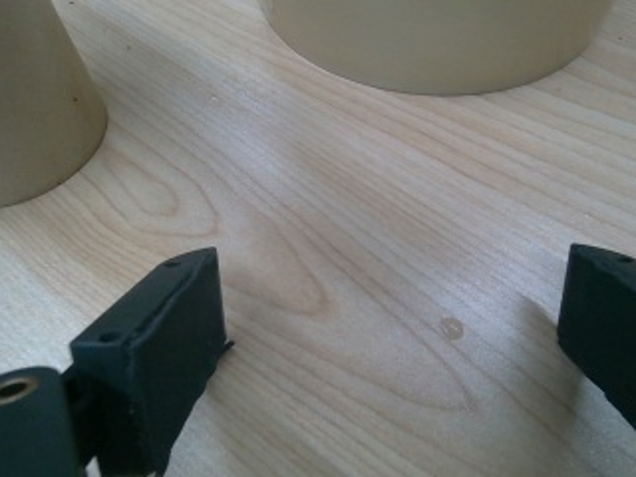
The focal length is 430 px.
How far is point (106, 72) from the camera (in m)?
0.145
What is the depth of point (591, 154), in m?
0.128
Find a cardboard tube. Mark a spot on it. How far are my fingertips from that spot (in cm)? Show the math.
Where the fingertips would meet: at (388, 271), depth ≈ 11.2 cm
Cardboard tube: at (428, 46), depth ≈ 12.4 cm
Forward = object depth - fingertip depth = 12.4 - 11.2 = 1.2 cm
Right of the fingertips ≈ 1.2 cm
Down from the fingertips ≈ -6.4 cm
Straight-line distance = √(forward² + right² + down²) = √(1.2² + 1.2² + (-6.4)²) = 6.6 cm
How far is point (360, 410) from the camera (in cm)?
9.3
